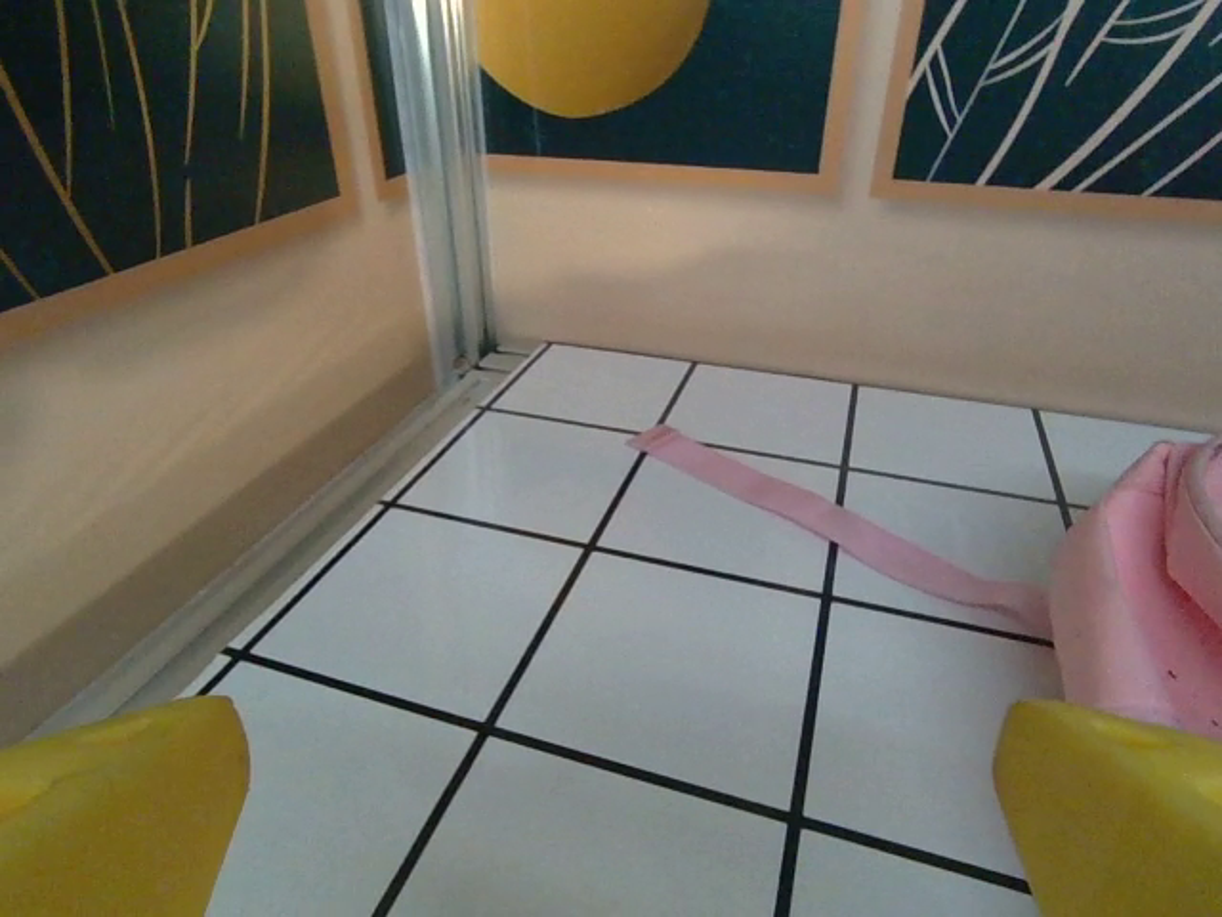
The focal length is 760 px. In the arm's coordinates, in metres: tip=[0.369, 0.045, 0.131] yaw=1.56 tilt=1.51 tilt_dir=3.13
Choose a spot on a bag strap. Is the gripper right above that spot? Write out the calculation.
Bag strap: at (841, 537)
Where the gripper would land: below the picture
Offset right in the picture ≈ 0.101 m
Offset up in the picture ≈ 0.207 m
Picture right, in the arm's axes = (cos(yaw), sin(yaw)) = (cos(1.56), sin(1.56)) = (0.011, 1.000)
Picture up, in the arm's axes = (-sin(yaw), cos(yaw)) = (-1.000, 0.011)
Move = offset right × picture right + offset up × picture up = 0.101 × (0.011, 1.000) + 0.207 × (-1.000, 0.011) = (-0.206, 0.103) m
Target = tip + move = (0.369, 0.045) + (-0.206, 0.103) = (0.163, 0.148) m
Distance to move = √((-0.206)² + 0.103²) = 0.230 m
Lined up (within 0.02 m)? 0.230 ≥ 0.02, so no
